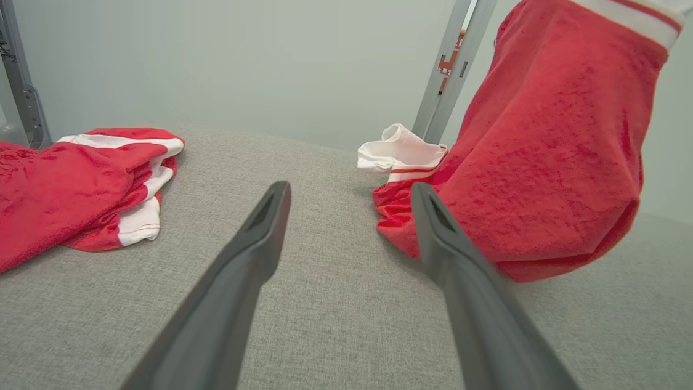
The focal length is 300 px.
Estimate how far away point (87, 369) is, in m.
0.160
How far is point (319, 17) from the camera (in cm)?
62.2
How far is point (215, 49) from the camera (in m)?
0.663
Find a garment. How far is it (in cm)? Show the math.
Location: (536, 178)
Opposite edges: (482, 84), (638, 203)
Apparent size = √((638 - 482)² + (203 - 84)²) = 196 px
Real size ≈ 12.5 cm
Depth = focal length × real size / apparent size = 300 × 12.5 / 196 = 19.1 cm
